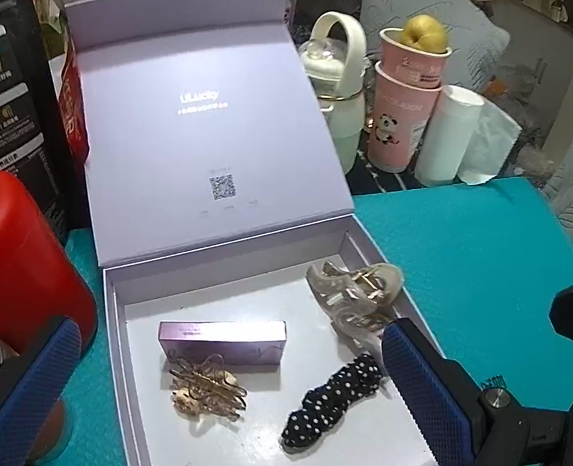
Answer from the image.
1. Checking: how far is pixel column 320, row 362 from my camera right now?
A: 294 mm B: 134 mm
A
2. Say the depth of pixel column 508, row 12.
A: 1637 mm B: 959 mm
A
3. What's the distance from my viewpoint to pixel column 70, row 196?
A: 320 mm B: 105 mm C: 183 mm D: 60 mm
A
